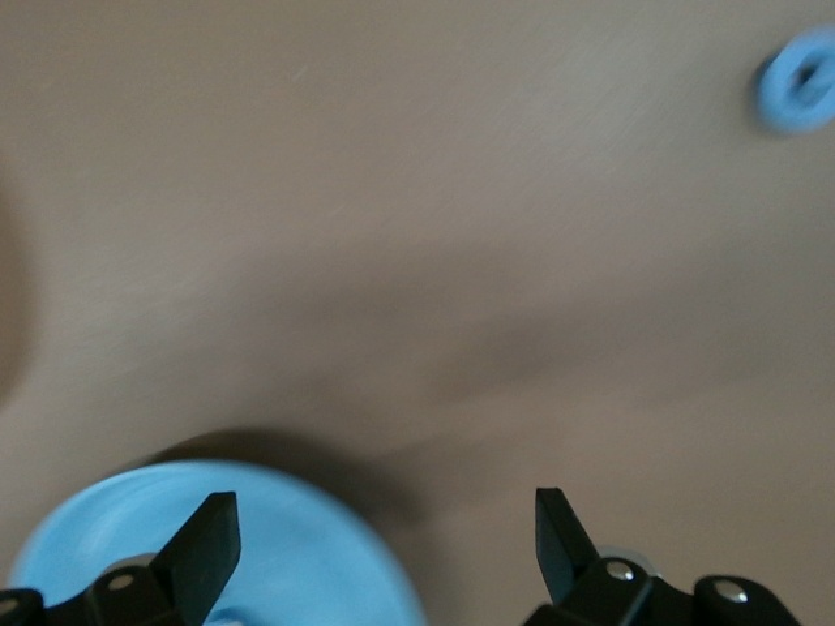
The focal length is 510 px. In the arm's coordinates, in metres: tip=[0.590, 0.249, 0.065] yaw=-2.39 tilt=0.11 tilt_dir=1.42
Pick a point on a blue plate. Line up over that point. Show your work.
Blue plate: pixel (315, 566)
Spot straight below the gripper: (409, 415)
Offset right in the image ≈ -0.046 m
Offset up in the image ≈ -0.075 m
Image right, in the arm's axes = (cos(yaw), sin(yaw)) = (cos(-2.39), sin(-2.39)) = (-0.731, -0.683)
Image up, in the arm's axes = (-sin(yaw), cos(yaw)) = (0.683, -0.731)
Move = offset right · image right + offset up · image up = -0.046 · (-0.731, -0.683) + (-0.075) · (0.683, -0.731) = (-0.018, 0.086) m
Target = tip + move = (0.590, 0.249) + (-0.018, 0.086) = (0.572, 0.335) m
Distance to move = √((-0.018)² + 0.086²) = 0.088 m
Lined up before the move (within 0.02 m)? 0.088 ≥ 0.02, so no
